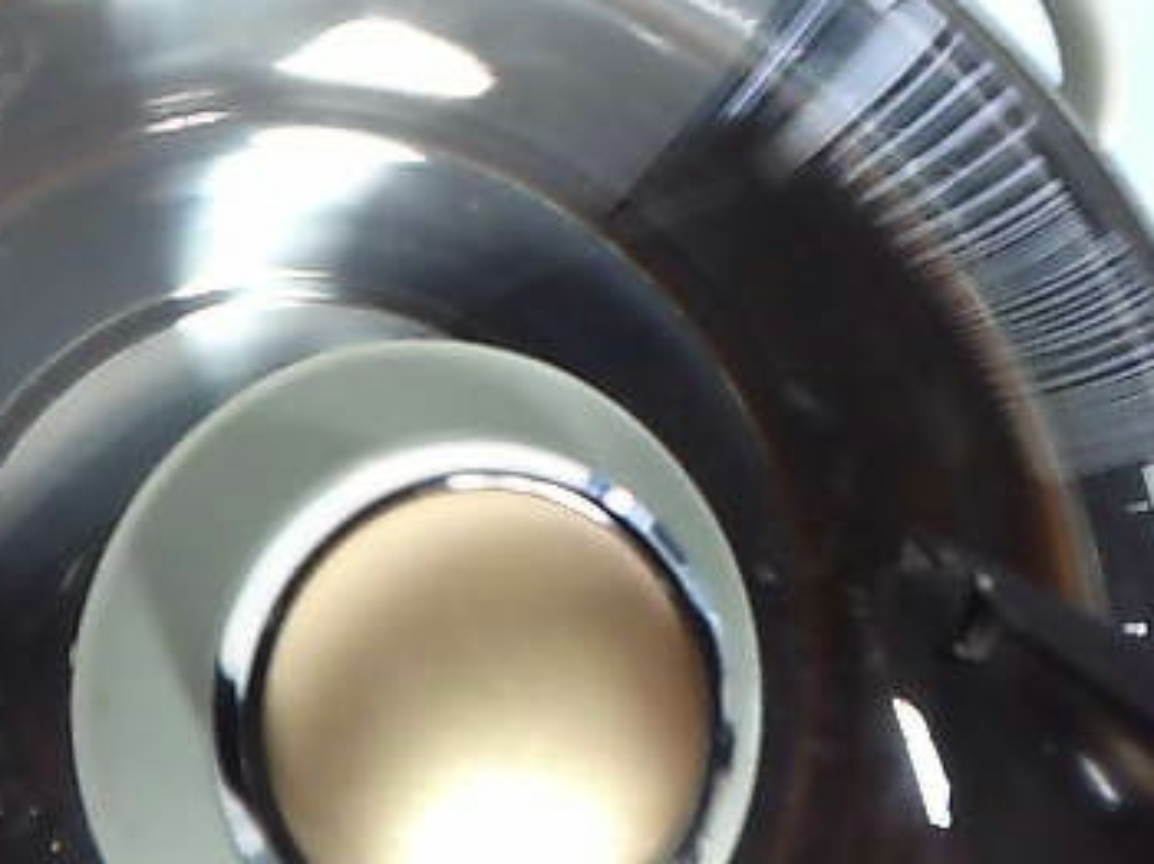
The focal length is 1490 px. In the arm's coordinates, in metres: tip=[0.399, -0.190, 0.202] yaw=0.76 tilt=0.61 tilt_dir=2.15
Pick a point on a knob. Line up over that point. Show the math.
Knob: pixel (473, 704)
Spot straight below the gripper: (396, 587)
Error right in the image ≈ 0.002 m
Error up in the image ≈ -0.008 m
Image right, in the arm's axes = (cos(yaw), sin(yaw)) = (cos(0.76), sin(0.76)) = (0.725, 0.689)
Image up, in the arm's axes = (-sin(yaw), cos(yaw)) = (-0.689, 0.725)
Move = error right × image right + error up × image up = 0.002 × (0.725, 0.689) + (-0.008) × (-0.689, 0.725) = (0.007, -0.004) m
Goal = tip + move = (0.399, -0.190) + (0.007, -0.004) = (0.406, -0.194) m
Distance to move = √(0.007² + (-0.004)²) = 0.008 m
Lined up already (within 0.02 m)? 0.008 < 0.02, so yes
